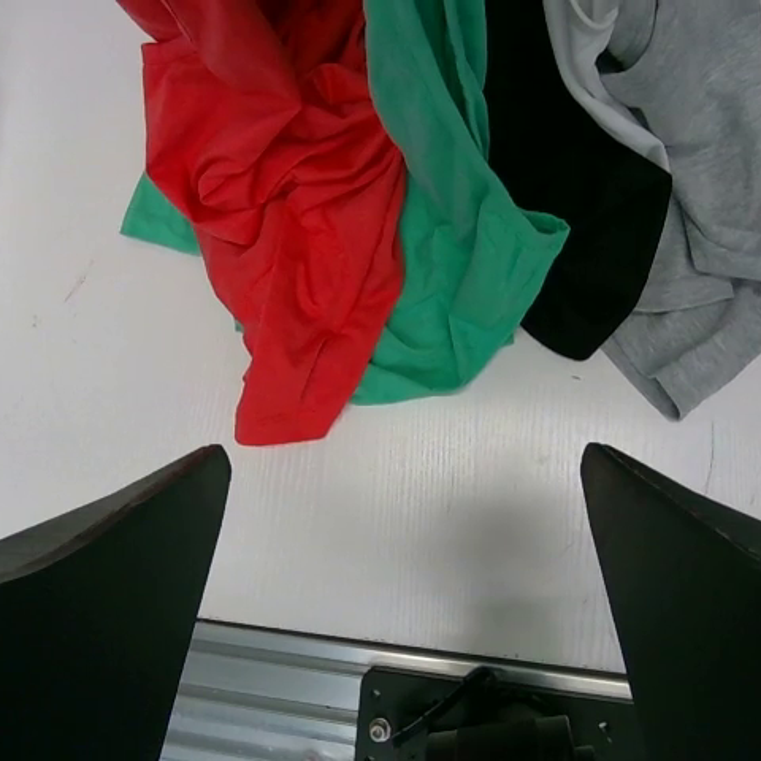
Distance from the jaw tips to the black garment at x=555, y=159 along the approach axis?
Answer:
25.8 centimetres
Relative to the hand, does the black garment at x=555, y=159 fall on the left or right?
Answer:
Right
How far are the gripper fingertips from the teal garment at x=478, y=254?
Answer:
20.9 centimetres
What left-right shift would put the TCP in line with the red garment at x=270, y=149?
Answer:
Left by 8.4 centimetres
